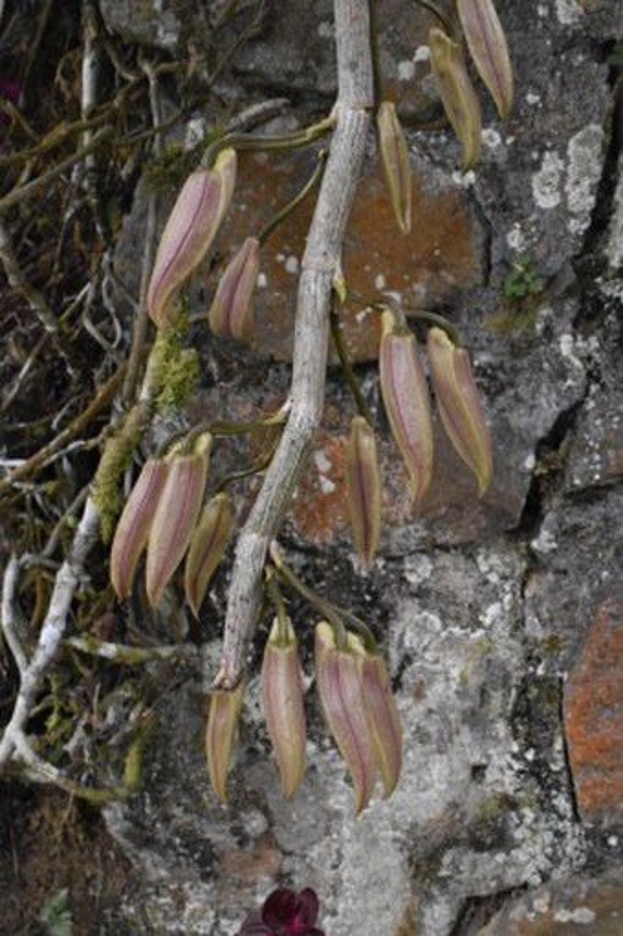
How far away does the elongated flower bud @ 407,403 sit from the point where this was shot (millimeters)?
815
the depth at point 400,554 (millimeters)?
998
The elongated flower bud @ 407,403 from point 400,554, distance (millimeters)?
192
How far does the camera sit from point 200,76 (millimeters)?
1006
